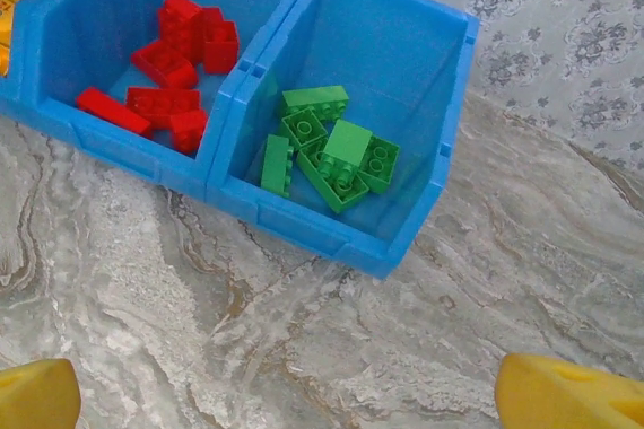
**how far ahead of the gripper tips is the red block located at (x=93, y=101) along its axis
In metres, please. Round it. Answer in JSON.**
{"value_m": 0.30}

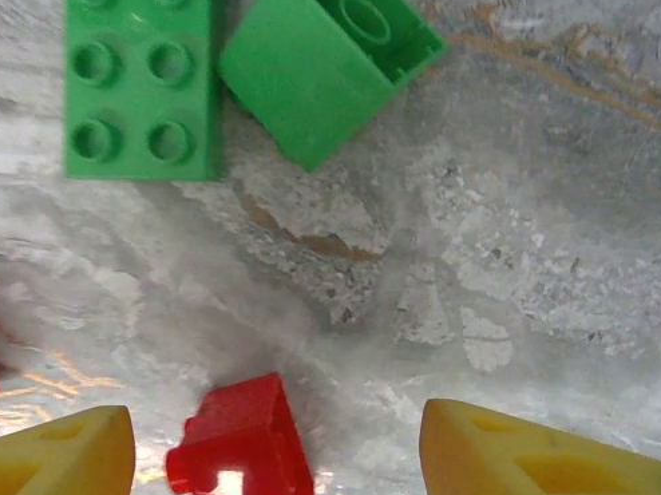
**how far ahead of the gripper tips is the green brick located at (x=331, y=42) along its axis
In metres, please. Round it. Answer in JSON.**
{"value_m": 0.04}

